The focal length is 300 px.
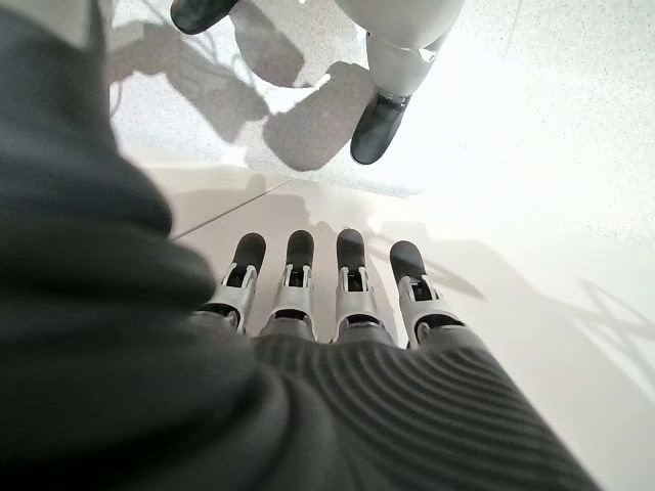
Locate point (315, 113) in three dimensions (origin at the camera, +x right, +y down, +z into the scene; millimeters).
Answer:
(26, -230, 515)

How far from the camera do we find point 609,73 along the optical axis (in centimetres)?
45.5

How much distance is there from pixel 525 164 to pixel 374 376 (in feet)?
2.022

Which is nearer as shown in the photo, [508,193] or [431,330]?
[431,330]

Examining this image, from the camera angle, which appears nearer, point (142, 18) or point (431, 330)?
point (431, 330)

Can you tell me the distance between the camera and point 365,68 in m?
0.484

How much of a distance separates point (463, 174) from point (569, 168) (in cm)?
17.3

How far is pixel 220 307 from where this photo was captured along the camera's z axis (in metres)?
0.089

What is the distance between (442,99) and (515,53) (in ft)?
0.403

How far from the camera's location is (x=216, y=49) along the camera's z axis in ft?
1.638

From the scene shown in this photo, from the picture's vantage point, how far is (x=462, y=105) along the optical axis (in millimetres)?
505

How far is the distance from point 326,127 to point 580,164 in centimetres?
43.7

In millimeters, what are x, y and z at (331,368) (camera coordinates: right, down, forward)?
(6, 25, 62)

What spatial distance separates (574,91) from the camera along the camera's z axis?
1.552 ft

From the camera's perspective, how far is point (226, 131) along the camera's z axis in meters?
0.536

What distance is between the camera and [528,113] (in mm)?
494

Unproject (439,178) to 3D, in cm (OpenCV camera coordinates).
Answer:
(25.2, -12.5, 54.5)

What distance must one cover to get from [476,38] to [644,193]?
0.393 metres

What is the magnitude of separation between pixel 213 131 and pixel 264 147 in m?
0.095

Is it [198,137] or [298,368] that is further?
[198,137]

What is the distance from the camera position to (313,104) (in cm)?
51.1
